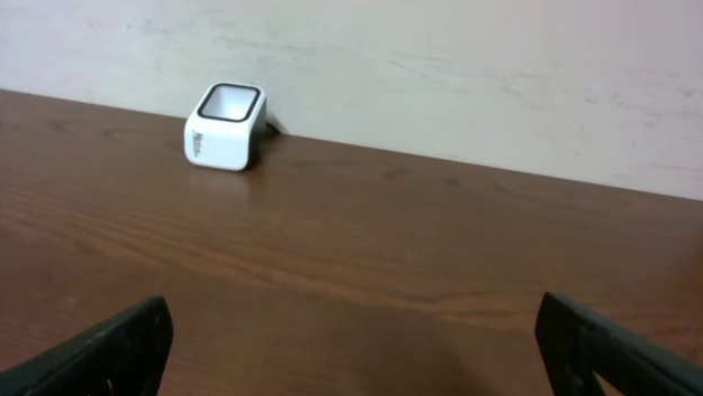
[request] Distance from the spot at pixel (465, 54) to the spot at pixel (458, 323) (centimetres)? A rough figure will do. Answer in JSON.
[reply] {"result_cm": 38}
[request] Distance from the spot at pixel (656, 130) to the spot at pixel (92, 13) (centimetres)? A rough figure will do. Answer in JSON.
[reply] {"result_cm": 87}
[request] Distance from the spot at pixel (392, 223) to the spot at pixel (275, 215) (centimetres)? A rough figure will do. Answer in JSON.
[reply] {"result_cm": 13}
